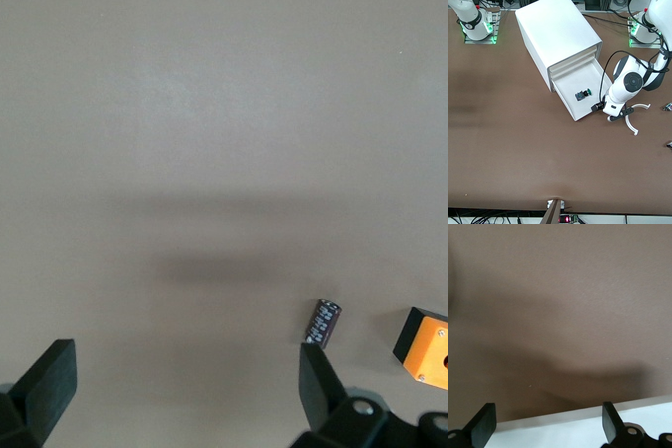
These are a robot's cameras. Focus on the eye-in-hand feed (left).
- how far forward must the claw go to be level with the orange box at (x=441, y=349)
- 0.297 metres.
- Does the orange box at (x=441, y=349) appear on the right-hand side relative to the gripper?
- yes
